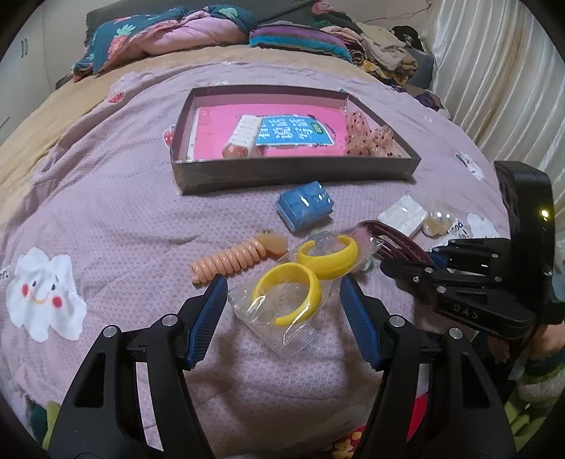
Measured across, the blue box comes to 48 mm.
